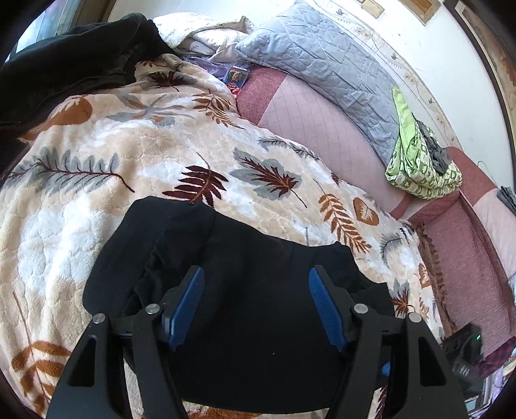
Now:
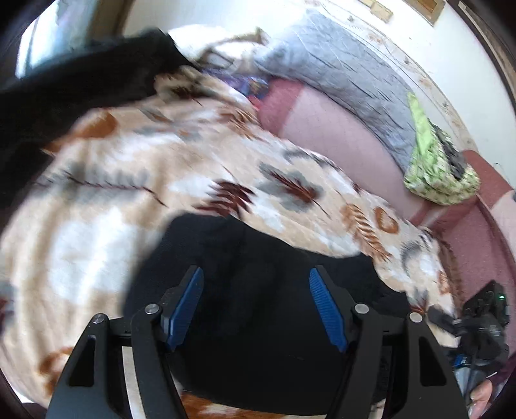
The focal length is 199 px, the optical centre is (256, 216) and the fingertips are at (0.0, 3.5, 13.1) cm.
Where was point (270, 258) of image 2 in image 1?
[241, 247]
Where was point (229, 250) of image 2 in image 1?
[197, 238]
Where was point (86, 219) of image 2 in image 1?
[56, 207]
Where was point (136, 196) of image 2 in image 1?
[105, 182]
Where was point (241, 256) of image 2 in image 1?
[209, 245]
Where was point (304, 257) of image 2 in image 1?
[279, 246]
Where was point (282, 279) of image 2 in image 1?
[253, 269]
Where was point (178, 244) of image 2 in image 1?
[144, 231]
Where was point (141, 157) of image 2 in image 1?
[113, 142]
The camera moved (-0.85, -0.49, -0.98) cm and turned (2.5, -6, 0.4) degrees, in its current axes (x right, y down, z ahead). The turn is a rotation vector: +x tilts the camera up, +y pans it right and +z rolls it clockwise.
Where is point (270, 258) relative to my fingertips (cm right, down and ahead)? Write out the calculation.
Match in image 1: (241, 247)
Lens distortion: small
Without the rotation = (241, 247) rotated by (-2.5, 6, -0.4) degrees = (262, 256)
Shift in x = 262 - 270 = -8 px, too small to triangulate
Estimated depth ≈ 18.1 cm
Right of the camera = (x - centre x) × depth / focal length = (270 - 256) × 18.1 / 199 = 1.3 cm
Down from the camera = (y - centre y) × depth / focal length = (258 - 216) × 18.1 / 199 = 3.8 cm
From the fingertips = (right, down, depth) - fingertips = (1.3, 3.8, 18.1) - (0.0, 3.5, 13.1) = (1.3, 0.3, 5.0) cm
Between the fingers? no
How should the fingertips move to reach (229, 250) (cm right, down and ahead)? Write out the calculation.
Match in image 1: (197, 238)
Lens distortion: too large to triangulate
Estimated depth ≈ 16.1 cm
Right of the camera = (x - centre x) × depth / focal length = (229 - 256) × 16.1 / 199 = -2.2 cm
Down from the camera = (y - centre y) × depth / focal length = (250 - 216) × 16.1 / 199 = 2.8 cm
From the fingertips = (right, down, depth) - fingertips = (-2.2, 2.8, 16.1) - (0.0, 3.5, 13.1) = (-2.2, -0.7, 3.0) cm
Between the fingers? no
